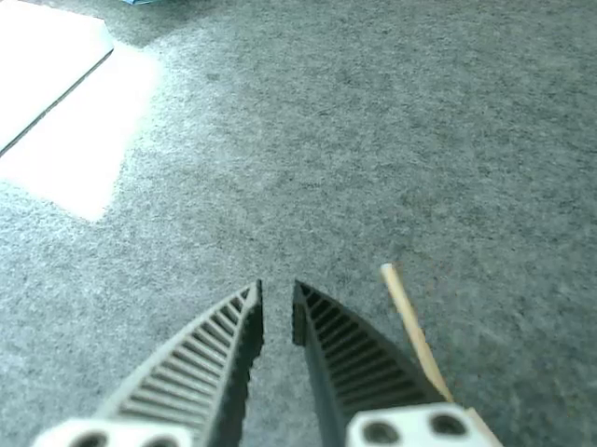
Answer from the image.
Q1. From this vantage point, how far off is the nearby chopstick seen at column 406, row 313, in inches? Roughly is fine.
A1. Roughly 8 in

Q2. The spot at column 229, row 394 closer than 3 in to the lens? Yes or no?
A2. No

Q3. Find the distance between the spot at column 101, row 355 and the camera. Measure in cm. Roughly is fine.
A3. Roughly 19 cm

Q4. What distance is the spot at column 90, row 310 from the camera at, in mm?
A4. Roughly 202 mm

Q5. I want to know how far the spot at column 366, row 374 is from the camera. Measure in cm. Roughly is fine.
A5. Roughly 9 cm

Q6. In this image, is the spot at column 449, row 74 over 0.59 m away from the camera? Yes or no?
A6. No

